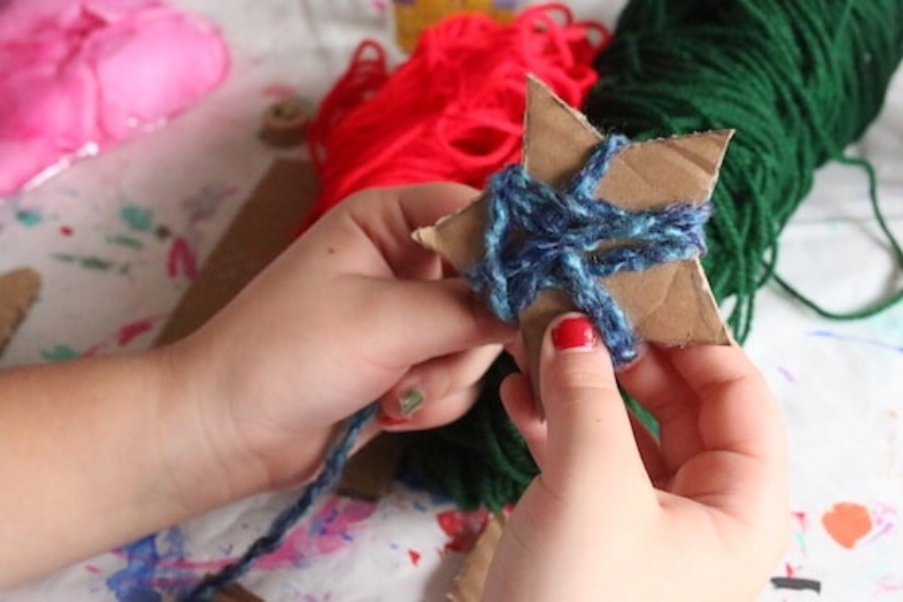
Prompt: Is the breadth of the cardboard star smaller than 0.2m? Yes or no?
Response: yes

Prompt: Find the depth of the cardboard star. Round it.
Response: 0.46m

